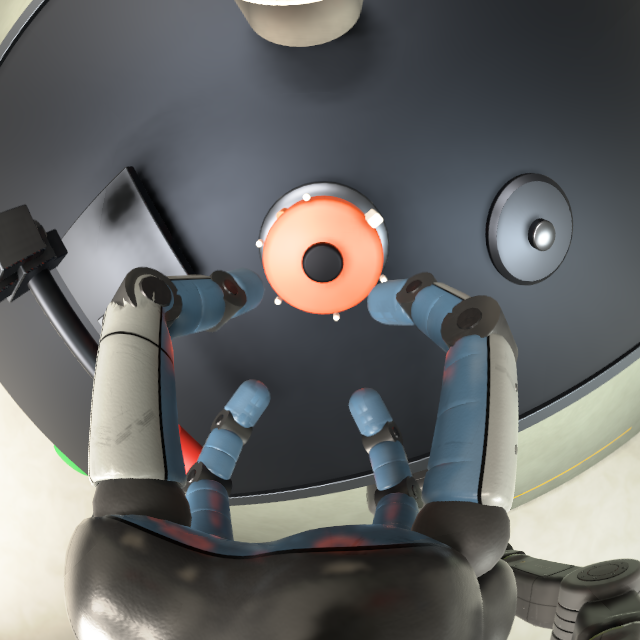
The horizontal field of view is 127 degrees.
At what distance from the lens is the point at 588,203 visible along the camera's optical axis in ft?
0.72

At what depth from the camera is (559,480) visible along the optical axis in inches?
88.24

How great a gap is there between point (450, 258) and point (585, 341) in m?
0.30

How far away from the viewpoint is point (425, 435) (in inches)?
15.96

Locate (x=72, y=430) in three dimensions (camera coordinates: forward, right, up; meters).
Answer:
(0.477, -0.590, -0.263)

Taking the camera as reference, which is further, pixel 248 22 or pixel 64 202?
pixel 64 202

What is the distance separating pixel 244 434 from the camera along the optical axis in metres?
0.14

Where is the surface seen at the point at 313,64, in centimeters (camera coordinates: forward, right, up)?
(18.4, -0.6, 22.4)

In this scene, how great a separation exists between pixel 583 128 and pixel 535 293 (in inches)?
8.55

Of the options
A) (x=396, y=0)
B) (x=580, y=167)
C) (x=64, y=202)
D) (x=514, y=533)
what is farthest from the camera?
(x=514, y=533)

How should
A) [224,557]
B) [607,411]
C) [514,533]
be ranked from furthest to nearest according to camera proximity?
1. [514,533]
2. [607,411]
3. [224,557]

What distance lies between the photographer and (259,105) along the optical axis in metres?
0.20

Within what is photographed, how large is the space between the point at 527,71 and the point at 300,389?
460 millimetres

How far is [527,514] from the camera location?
232.2cm

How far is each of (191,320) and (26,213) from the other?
0.749ft

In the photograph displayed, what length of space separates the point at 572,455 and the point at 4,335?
3.92m

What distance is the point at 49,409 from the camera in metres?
0.45

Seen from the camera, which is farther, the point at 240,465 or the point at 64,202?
the point at 240,465

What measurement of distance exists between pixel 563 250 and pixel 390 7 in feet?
1.02

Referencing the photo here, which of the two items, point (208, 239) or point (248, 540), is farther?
point (248, 540)

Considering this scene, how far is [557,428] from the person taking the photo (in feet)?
5.54

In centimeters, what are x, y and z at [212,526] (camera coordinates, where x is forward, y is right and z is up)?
(8.2, -3.9, -7.5)

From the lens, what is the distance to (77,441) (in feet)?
1.64
